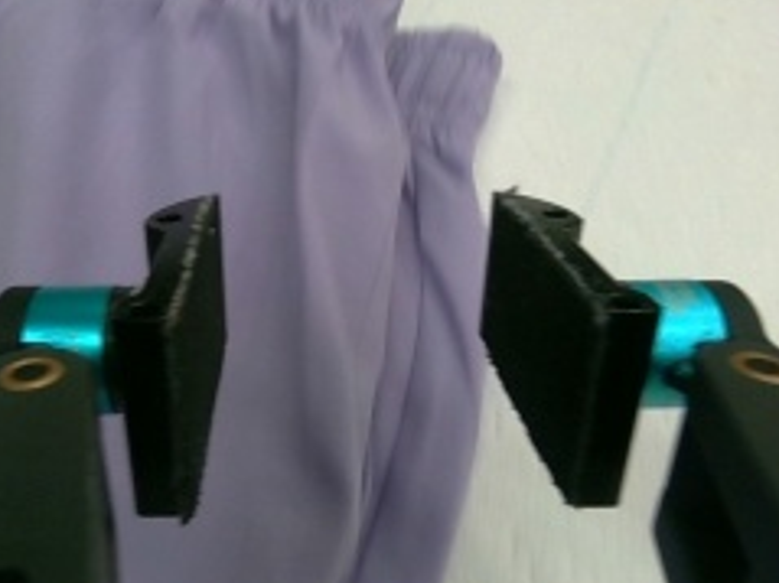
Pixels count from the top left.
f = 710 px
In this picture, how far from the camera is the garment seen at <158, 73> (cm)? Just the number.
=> 21.8
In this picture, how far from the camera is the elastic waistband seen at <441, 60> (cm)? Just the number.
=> 22.6
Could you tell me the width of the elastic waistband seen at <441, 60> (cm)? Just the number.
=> 3.3
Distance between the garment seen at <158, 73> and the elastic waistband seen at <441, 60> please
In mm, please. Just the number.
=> 90
